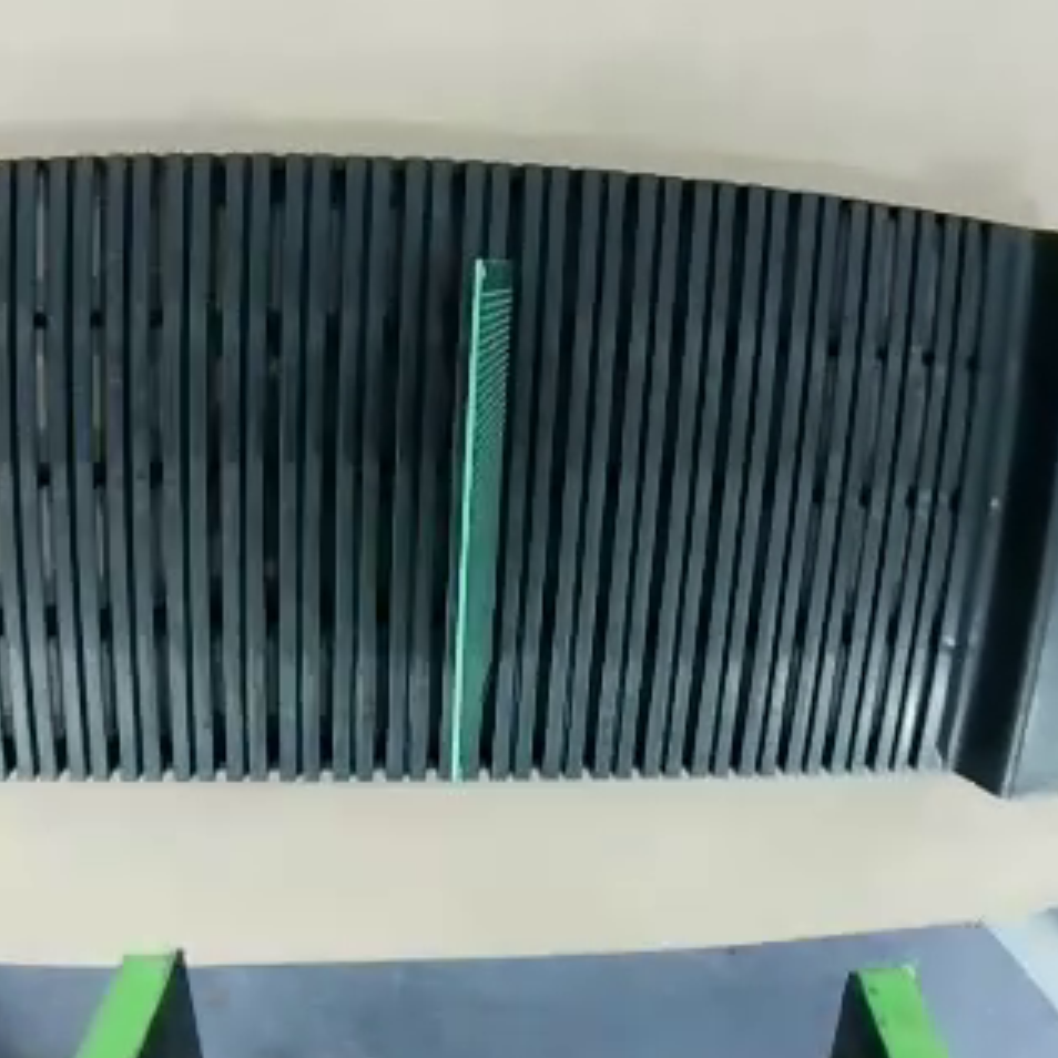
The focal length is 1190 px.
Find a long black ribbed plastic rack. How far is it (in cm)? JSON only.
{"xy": [4, 470], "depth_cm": 30.9}
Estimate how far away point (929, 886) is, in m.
0.427
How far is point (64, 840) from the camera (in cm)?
37.0
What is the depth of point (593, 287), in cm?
31.8
